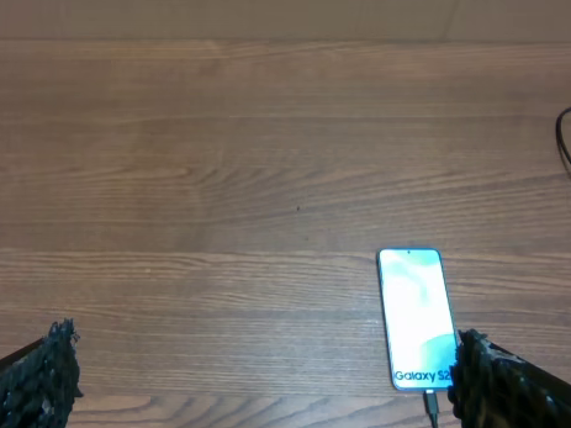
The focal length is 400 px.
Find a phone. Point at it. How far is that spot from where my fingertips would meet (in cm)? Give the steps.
Where the fingertips would meet: pixel (266, 356), depth ≈ 9.5 cm
Phone: pixel (418, 316), depth ≈ 45.2 cm
Forward = object depth - fingertip depth = 45.2 - 9.5 = 35.7 cm
Right of the fingertips ≈ 16.9 cm
Down from the fingertips ≈ 8.2 cm
Distance = √(forward² + right² + down²) = √(35.7² + 16.9² + 8.2²) = 40.3 cm
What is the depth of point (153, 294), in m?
0.469
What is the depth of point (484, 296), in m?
0.469
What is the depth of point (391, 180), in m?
0.541
